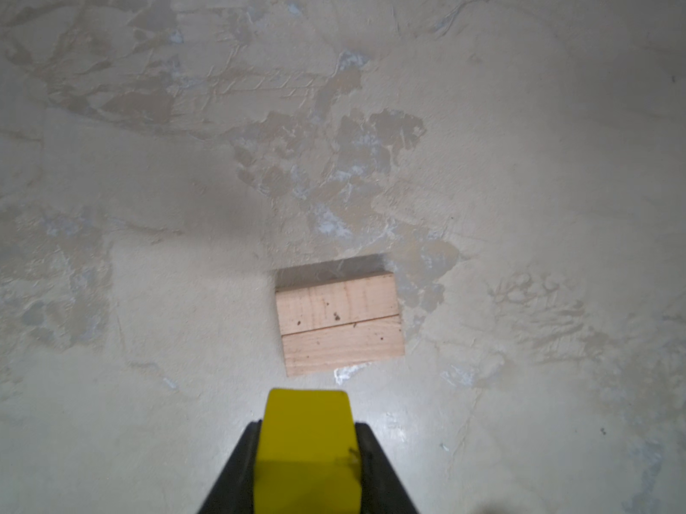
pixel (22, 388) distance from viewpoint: 6 in
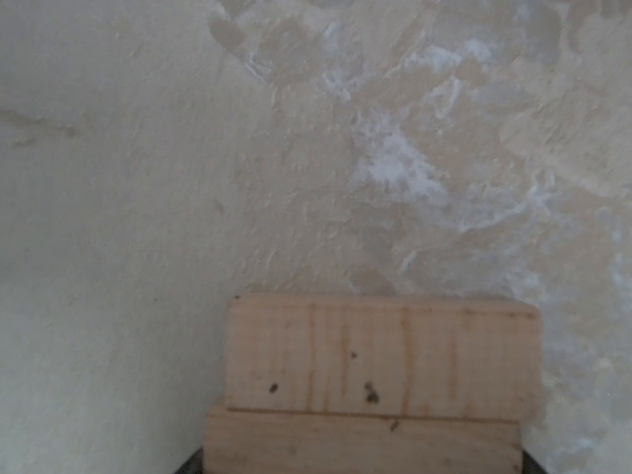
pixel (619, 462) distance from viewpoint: 4 in
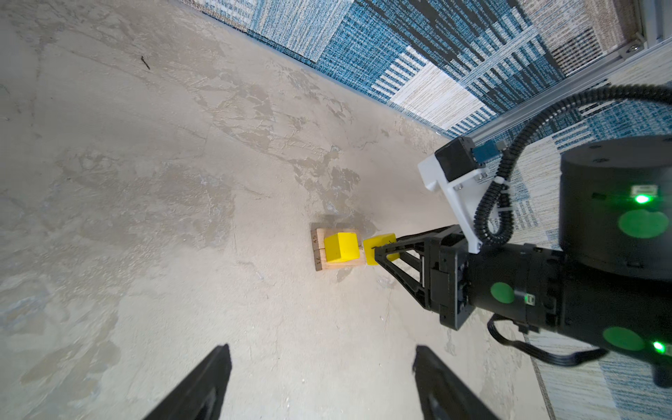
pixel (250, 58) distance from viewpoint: 14 in
